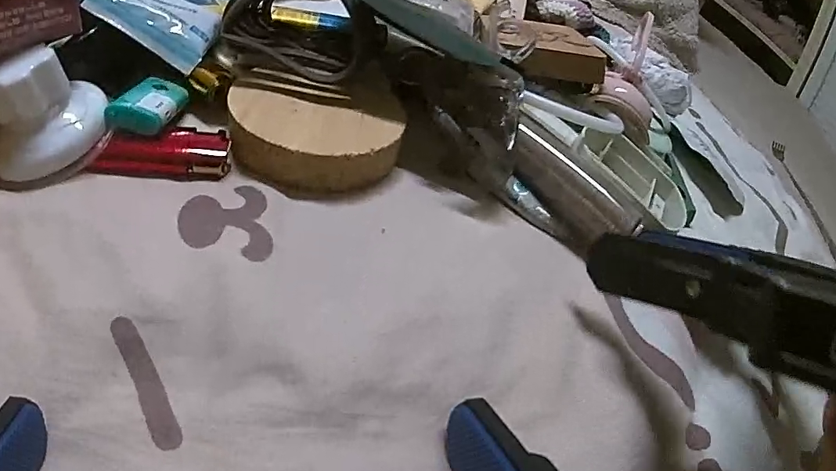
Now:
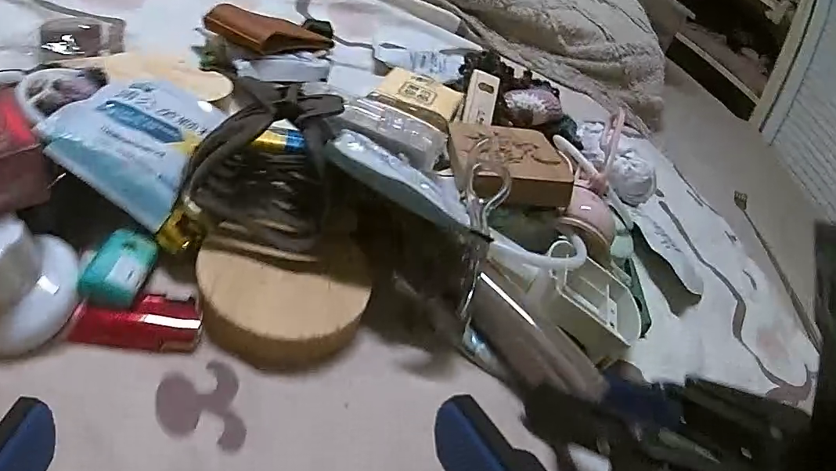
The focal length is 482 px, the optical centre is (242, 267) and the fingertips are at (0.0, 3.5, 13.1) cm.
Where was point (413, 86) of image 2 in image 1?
out of view
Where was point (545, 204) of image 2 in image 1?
[578, 81]
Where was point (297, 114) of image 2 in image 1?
out of view
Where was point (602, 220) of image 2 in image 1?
[637, 102]
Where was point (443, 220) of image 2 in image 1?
[475, 56]
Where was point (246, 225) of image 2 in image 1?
[277, 64]
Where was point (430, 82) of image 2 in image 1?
out of view
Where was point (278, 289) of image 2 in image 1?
[310, 116]
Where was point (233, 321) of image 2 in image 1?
[263, 138]
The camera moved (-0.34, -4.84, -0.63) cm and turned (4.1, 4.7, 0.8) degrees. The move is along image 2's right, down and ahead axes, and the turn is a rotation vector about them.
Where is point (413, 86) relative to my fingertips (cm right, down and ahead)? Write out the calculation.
Match in image 1: out of view, so can't triangulate
Estimated depth ≈ 28.3 cm
Right of the camera ≈ 11.1 cm
Down from the camera ≈ -11.7 cm
Offset = (right, down, depth) - fingertips = (11.1, -11.7, 28.3) - (0.0, 3.5, 13.1) = (11.1, -15.2, 15.2) cm
Between the fingers? no
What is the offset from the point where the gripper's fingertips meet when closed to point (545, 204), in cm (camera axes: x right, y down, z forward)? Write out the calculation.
Match in image 1: (578, 81)
Lens distortion: too large to triangulate
Estimated depth ≈ 20.4 cm
Right of the camera ≈ 15.1 cm
Down from the camera ≈ -3.1 cm
Offset = (right, down, depth) - fingertips = (15.1, -3.1, 20.4) - (0.0, 3.5, 13.1) = (15.1, -6.6, 7.3) cm
Between the fingers? no
